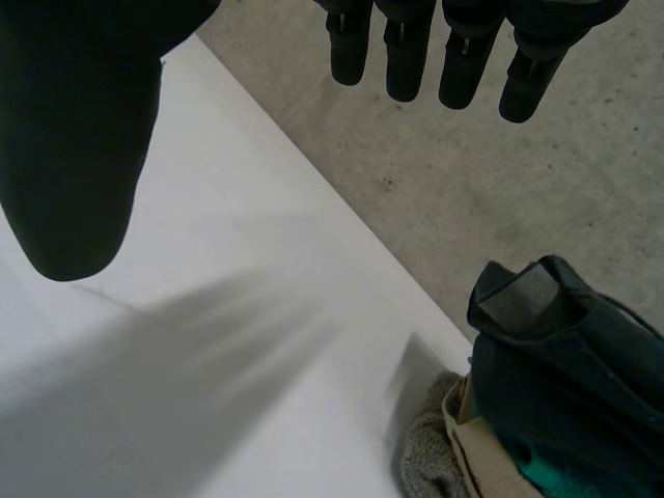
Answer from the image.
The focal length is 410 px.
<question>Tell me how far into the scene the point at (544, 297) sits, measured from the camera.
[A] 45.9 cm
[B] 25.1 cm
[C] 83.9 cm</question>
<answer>[B] 25.1 cm</answer>
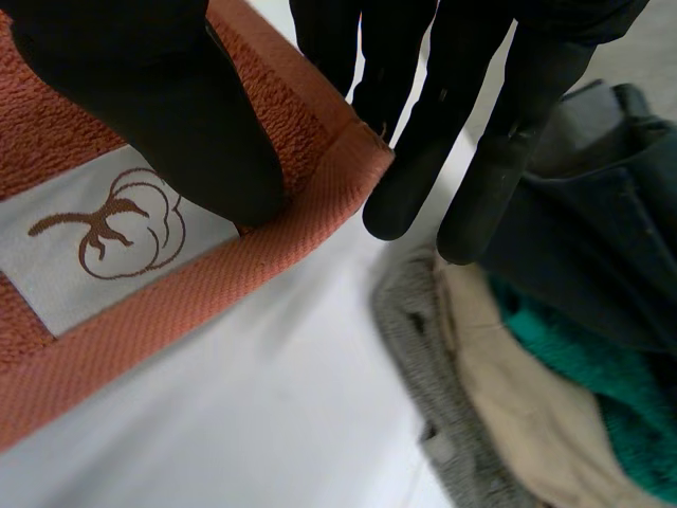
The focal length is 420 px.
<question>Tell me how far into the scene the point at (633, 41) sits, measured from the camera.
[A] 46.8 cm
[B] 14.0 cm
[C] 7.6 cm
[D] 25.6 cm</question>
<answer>[A] 46.8 cm</answer>
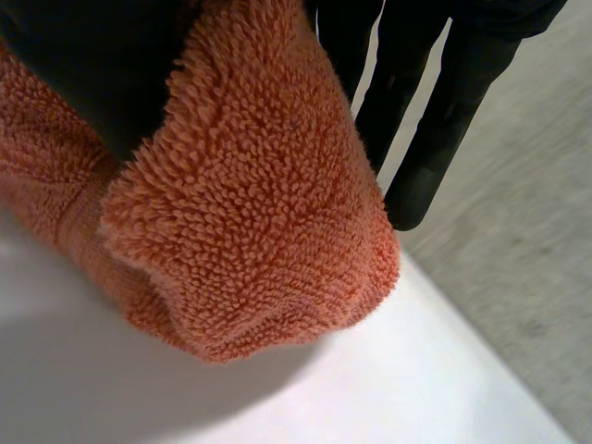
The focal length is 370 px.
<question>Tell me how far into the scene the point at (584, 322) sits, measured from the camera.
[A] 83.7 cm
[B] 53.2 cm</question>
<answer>[B] 53.2 cm</answer>
